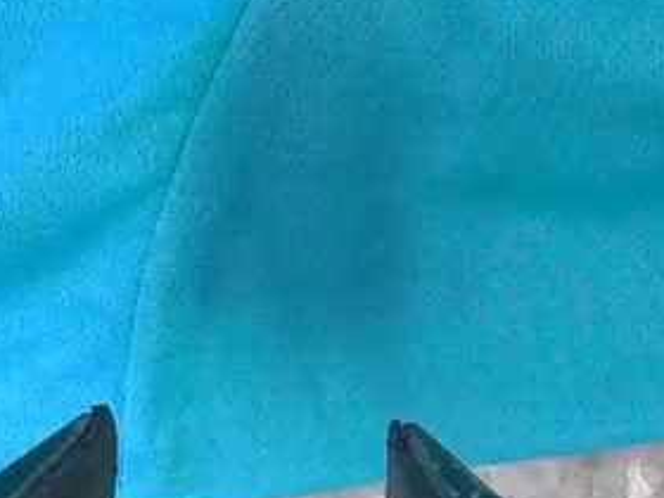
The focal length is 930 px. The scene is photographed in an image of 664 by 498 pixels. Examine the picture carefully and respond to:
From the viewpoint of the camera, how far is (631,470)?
201mm

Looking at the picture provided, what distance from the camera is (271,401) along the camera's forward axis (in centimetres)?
19.4

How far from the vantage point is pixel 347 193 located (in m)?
0.18

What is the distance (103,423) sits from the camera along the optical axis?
13.8 centimetres

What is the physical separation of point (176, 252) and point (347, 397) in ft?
0.15

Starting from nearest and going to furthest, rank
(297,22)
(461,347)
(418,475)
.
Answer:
(418,475), (297,22), (461,347)

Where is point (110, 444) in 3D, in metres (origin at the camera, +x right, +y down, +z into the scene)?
(-0.034, 0.030, 0.140)

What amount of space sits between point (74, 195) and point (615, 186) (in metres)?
0.10

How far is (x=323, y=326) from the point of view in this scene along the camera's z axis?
7.46 inches

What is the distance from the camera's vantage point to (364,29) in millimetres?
170

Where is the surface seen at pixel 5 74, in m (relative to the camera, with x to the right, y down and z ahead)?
(-0.061, -0.033, 0.174)

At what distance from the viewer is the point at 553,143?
177 mm

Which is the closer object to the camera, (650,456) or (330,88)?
(330,88)

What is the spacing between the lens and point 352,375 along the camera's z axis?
0.19 m

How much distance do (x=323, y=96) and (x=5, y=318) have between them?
0.08 meters

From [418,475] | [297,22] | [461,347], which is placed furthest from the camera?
[461,347]

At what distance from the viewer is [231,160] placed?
0.18 meters

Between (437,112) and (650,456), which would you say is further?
(650,456)

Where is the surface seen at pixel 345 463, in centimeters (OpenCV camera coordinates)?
(0.3, 4.7, 19.8)

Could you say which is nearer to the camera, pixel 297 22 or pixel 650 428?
pixel 297 22

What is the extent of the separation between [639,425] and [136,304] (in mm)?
108

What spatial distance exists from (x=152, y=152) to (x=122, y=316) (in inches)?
1.39

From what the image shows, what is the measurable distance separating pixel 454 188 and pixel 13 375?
100 mm
